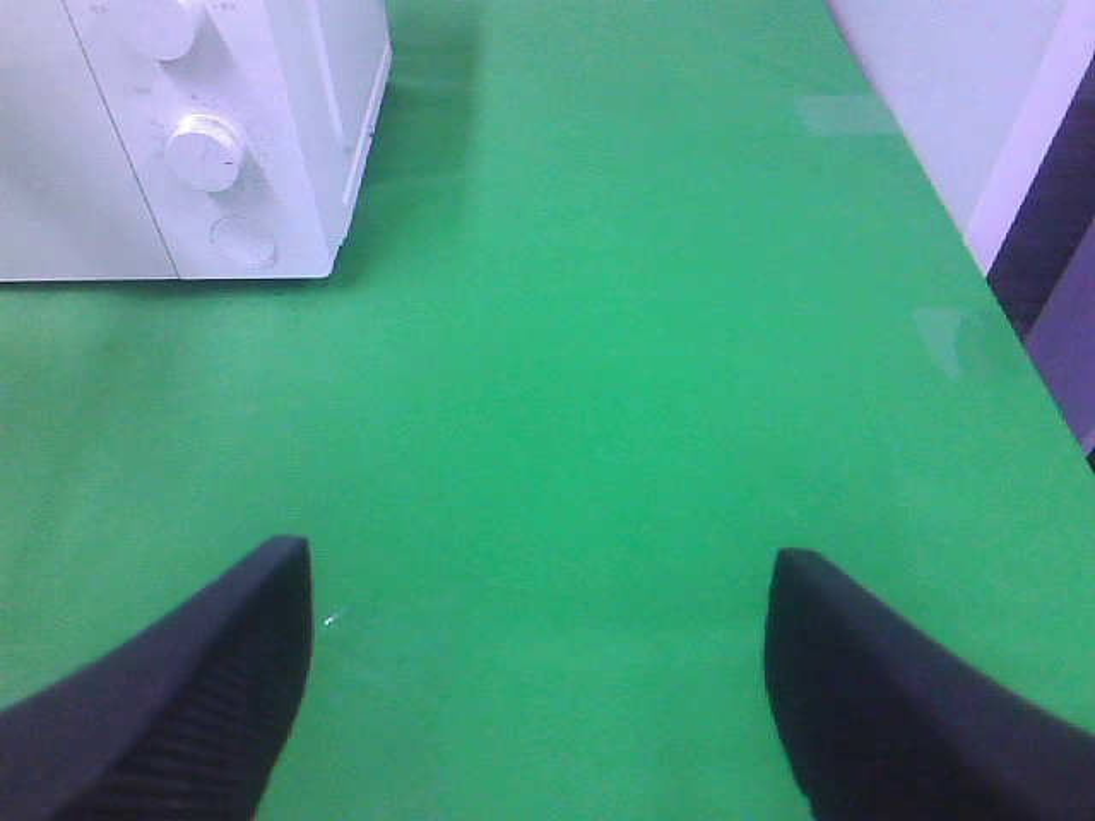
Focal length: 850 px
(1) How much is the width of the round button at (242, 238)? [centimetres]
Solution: 3.5
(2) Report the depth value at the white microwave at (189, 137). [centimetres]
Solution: 43.2
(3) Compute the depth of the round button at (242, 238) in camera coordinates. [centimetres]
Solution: 49.2
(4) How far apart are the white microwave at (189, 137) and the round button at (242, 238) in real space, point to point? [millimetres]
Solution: 73
